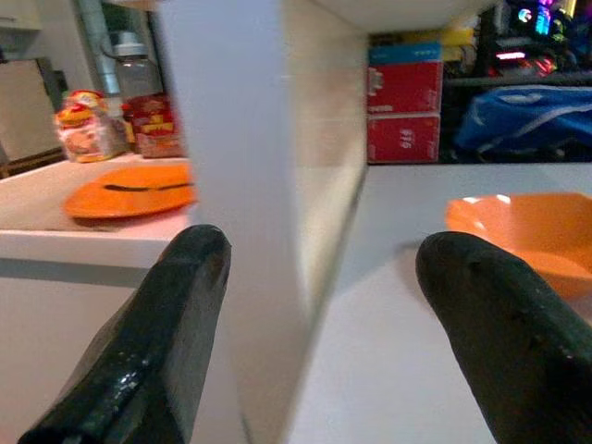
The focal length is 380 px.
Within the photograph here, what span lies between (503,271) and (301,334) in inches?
12.40

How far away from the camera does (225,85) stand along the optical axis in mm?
288

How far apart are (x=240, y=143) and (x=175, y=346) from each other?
0.850 ft

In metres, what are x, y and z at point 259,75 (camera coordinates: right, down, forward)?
(-0.027, -0.108, 0.278)

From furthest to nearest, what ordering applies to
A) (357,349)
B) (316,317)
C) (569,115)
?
(569,115)
(316,317)
(357,349)

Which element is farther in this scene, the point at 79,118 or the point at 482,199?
the point at 79,118

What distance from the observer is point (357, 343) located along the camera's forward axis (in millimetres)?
328

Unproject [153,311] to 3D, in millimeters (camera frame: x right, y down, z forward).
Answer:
(-24, 15, 62)

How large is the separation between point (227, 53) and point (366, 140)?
0.620 metres

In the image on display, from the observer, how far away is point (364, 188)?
713 millimetres

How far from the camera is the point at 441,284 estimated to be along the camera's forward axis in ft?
0.298

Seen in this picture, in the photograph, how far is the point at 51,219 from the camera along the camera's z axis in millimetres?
456

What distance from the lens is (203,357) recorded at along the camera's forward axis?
0.079 metres

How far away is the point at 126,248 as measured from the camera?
0.398 meters

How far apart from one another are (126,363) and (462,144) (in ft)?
3.215

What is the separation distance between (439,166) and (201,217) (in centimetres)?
60.7

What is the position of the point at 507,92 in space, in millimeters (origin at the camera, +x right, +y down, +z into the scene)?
(482, -291, 851)

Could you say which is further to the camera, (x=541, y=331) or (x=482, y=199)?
(x=482, y=199)

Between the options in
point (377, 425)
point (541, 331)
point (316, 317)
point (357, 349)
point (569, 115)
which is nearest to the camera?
point (541, 331)

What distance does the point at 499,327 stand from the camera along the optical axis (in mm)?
69

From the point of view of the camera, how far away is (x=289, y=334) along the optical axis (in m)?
0.373

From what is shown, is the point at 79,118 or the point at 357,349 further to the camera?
the point at 79,118

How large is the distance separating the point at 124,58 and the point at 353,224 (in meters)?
0.685
